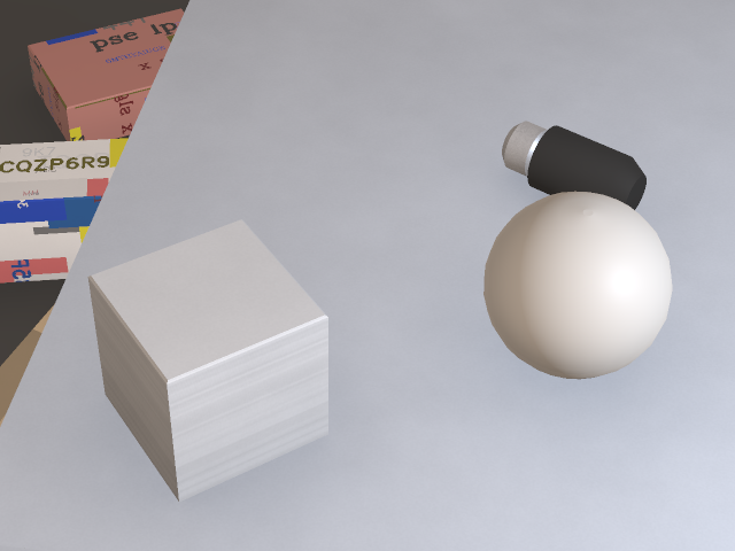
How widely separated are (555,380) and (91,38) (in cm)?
47.6

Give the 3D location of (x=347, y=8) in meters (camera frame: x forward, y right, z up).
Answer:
(0.617, -0.008, 0.111)

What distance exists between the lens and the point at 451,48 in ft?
1.96

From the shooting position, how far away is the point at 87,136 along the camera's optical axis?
32.12 inches

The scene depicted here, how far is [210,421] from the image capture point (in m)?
0.41

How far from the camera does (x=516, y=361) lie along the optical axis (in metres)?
0.47

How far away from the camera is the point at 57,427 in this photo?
0.44 m

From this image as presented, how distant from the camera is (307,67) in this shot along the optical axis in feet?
1.92

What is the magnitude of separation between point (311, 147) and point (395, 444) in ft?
0.48

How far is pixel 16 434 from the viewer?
1.441 ft

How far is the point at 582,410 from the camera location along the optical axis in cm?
45.0

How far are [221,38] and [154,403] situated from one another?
23.2 centimetres

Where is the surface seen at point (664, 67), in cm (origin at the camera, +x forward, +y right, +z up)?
(58.9, 11.8, 8.3)
